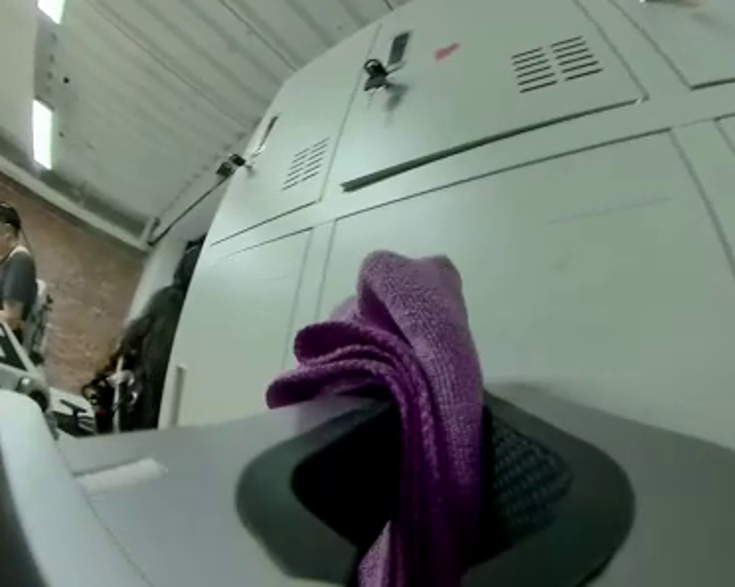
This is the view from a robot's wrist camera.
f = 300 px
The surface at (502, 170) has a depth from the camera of 171 mm.
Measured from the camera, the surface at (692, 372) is 80 mm away.
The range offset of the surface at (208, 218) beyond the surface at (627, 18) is 2986 mm.
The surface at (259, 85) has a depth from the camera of 1758 mm.
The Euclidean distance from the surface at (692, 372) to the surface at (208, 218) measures 3639 mm.
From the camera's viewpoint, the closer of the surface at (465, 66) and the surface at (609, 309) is the surface at (609, 309).
